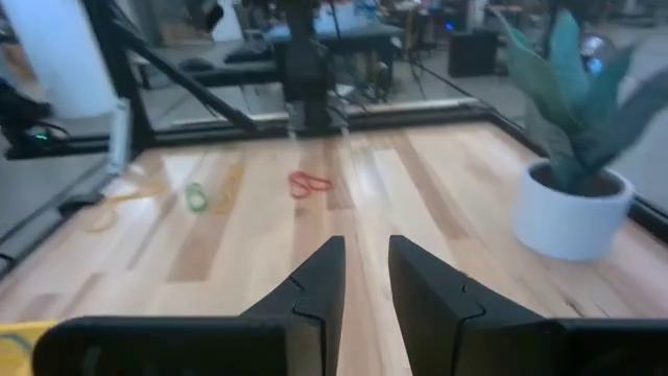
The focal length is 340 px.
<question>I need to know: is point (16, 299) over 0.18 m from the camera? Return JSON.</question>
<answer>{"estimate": true}</answer>
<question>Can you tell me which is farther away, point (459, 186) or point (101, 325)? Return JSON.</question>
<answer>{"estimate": "point (459, 186)"}</answer>
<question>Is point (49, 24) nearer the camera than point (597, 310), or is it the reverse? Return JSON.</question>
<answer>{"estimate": "point (597, 310)"}</answer>
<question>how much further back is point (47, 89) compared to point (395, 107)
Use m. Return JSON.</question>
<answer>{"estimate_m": 2.50}</answer>
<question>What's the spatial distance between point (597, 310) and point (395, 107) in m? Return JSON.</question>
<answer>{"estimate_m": 0.59}</answer>
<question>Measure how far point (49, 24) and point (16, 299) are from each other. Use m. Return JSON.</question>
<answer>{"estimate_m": 3.91}</answer>
